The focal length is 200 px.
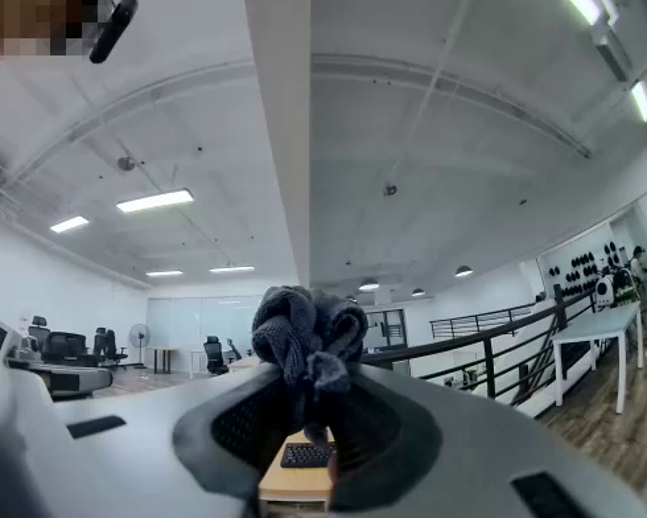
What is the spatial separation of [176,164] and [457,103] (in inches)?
148.06

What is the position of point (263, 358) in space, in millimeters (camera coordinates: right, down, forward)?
(-30, 51, 92)

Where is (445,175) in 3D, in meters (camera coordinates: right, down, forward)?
(2.026, -1.385, 2.900)

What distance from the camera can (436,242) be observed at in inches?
190.47

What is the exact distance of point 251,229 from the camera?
4.152 meters

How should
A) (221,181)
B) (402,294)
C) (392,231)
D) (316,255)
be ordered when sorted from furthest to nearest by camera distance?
1. (402,294)
2. (316,255)
3. (392,231)
4. (221,181)

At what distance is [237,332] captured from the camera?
4683 millimetres

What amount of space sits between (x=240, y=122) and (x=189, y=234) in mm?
3087

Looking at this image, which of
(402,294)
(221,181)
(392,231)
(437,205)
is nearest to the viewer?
(221,181)

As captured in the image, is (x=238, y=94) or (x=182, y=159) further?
(x=182, y=159)

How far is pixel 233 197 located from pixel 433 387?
3678 millimetres

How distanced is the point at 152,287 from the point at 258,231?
383.8 cm

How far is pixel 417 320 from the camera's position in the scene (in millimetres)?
6549

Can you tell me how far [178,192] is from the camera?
73.69 inches

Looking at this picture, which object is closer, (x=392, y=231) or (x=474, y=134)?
(x=474, y=134)

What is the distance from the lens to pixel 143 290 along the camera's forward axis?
464.7 centimetres

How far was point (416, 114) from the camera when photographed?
198.2 cm

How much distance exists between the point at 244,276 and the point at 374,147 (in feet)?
15.349

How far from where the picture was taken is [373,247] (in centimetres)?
486.8

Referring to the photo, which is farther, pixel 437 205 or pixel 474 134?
pixel 437 205

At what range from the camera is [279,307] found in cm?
10.0

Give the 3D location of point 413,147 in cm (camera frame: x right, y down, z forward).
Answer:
(125.7, -153.7, 243.6)

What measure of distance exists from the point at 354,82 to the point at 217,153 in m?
1.922
